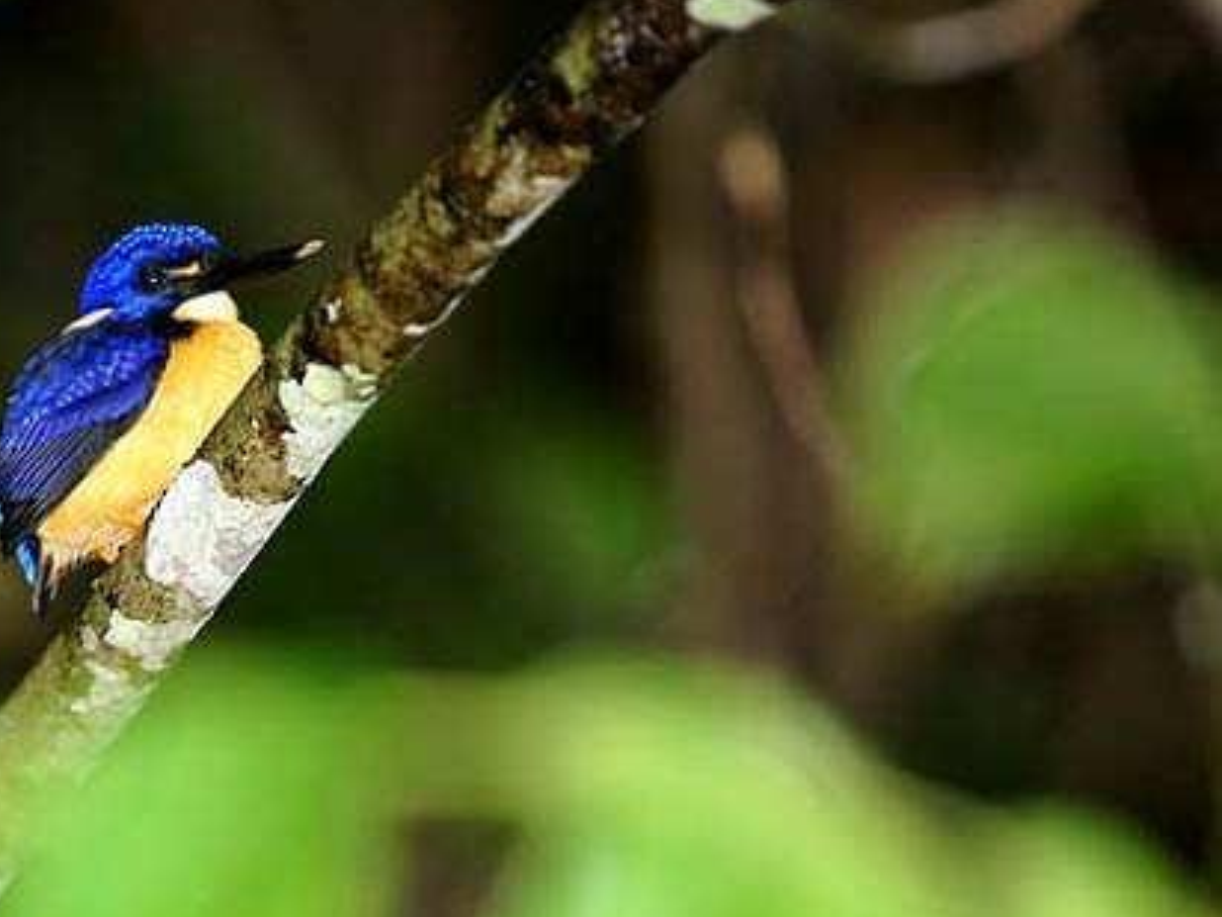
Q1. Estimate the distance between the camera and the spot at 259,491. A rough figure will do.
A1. 4 feet

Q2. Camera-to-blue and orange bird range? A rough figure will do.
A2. 5 feet

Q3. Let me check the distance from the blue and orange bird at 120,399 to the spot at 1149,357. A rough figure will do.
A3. 2 feet

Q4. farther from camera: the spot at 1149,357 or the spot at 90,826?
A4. the spot at 1149,357

